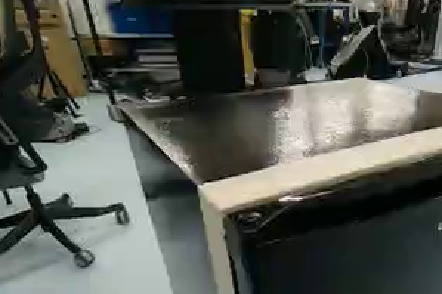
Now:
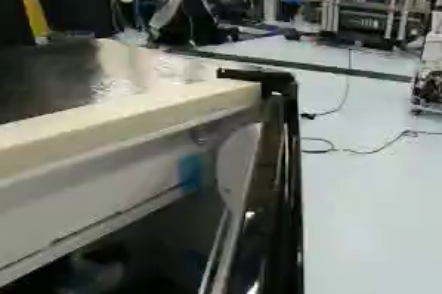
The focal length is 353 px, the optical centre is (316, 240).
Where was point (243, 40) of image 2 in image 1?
[411, 75]
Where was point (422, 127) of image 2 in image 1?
out of view
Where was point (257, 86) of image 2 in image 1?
out of view
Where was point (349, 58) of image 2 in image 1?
out of view
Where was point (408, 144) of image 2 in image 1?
out of view
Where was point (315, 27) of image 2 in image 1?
out of view
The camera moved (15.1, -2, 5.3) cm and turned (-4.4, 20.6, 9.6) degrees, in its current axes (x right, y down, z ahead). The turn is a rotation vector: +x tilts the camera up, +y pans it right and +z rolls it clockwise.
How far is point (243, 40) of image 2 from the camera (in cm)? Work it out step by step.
Match in image 1: (411, 75)
Lens distortion: small
Corrected for the turn = (411, 75) rotated by (4.4, -20.6, -9.6) degrees = (252, 40)
Parallax in x = 252 - 243 = 9 px, too small to triangulate
Estimated depth ~ 565.1 cm
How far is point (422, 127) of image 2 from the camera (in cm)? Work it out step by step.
Match in image 1: out of view, so can't triangulate
Estimated depth ~ 296.9 cm
